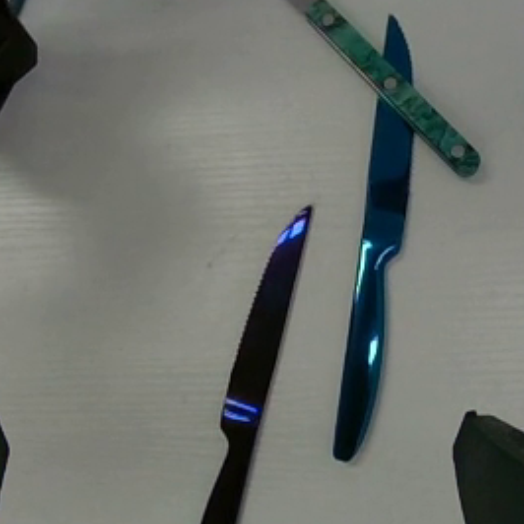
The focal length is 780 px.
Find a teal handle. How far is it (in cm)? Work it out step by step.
Pixel: (329, 20)
Edges: (311, 5), (475, 170)
Apparent span = sqrt((475 - 311)**2 + (170 - 5)**2) = 233 px
Real span ~ 11.4 cm
Depth = focal length * real span / apparent span = 780 * 11.4 / 233 = 38.2 cm
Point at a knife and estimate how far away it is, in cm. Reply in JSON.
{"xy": [266, 320], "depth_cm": 37.8}
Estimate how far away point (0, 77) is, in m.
0.369
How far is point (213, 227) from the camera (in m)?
0.389
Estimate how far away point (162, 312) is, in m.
0.393
